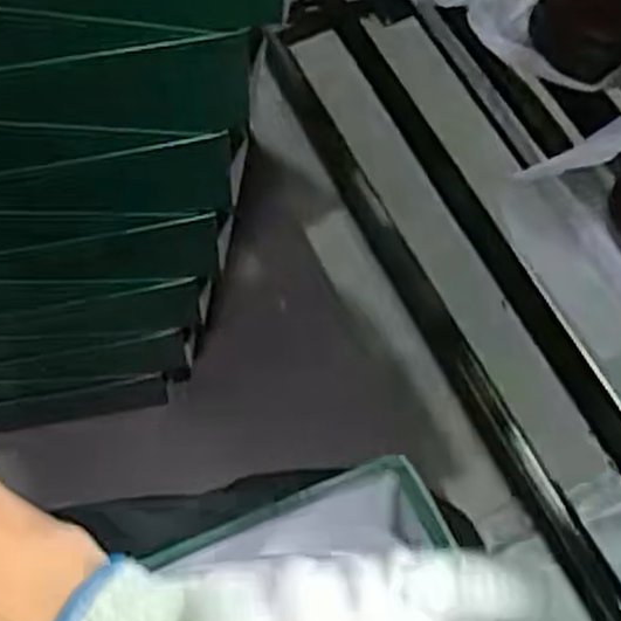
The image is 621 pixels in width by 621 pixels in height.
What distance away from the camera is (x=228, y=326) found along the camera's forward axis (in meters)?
1.109

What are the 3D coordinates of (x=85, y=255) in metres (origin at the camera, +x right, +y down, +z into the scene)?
(-0.186, -0.046, 0.750)

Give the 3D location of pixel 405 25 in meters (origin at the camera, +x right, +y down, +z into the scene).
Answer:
(0.136, -0.414, 1.317)

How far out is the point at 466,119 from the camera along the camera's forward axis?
1315 millimetres

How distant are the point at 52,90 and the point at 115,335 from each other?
37.6 cm

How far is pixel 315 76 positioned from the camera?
4.393ft

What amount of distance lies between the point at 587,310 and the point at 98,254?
1.996 feet

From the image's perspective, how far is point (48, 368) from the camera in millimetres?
938

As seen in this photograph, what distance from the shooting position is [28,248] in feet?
2.364

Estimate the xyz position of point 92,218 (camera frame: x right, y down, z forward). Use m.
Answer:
(-0.169, -0.072, 0.701)

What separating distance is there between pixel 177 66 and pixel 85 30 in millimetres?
68

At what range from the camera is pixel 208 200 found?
71.7 centimetres

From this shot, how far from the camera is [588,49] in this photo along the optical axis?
0.575m

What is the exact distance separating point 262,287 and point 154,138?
52.2cm

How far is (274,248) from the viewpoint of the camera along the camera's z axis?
1.160 m

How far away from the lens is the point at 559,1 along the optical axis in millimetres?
584

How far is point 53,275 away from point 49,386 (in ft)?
0.810
